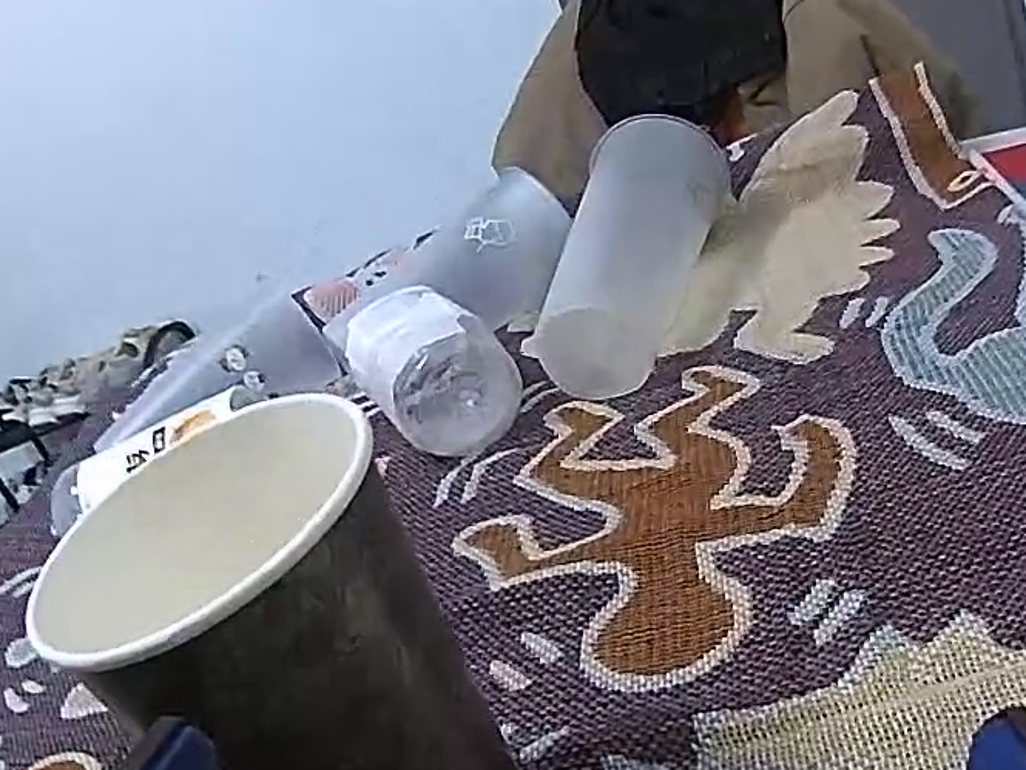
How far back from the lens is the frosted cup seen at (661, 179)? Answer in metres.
0.524 metres.
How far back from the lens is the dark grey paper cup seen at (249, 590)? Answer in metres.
0.158 metres.
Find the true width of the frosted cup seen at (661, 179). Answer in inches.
2.6 inches.
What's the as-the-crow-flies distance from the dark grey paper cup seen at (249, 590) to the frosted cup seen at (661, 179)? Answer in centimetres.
41.9 centimetres.
